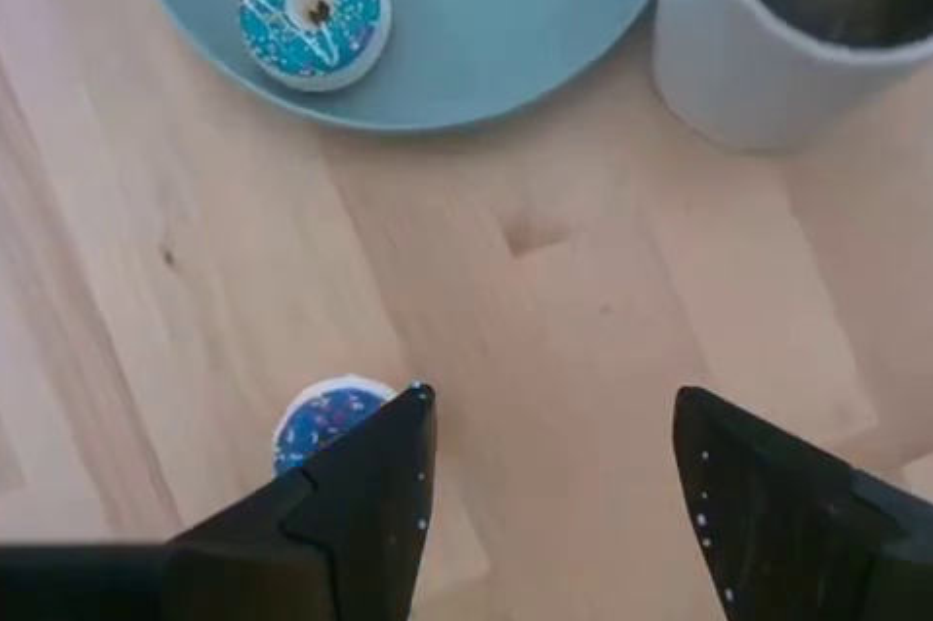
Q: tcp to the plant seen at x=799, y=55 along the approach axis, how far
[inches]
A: approximately 2.5 inches
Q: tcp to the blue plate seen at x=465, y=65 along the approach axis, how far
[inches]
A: approximately 5.3 inches
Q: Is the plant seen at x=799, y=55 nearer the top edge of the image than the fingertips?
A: yes
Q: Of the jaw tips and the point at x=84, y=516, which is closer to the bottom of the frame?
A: the point at x=84, y=516
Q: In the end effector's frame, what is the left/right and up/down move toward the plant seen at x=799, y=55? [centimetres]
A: right: 5.9 centimetres / up: 6.1 centimetres
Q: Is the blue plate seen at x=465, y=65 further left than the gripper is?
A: yes
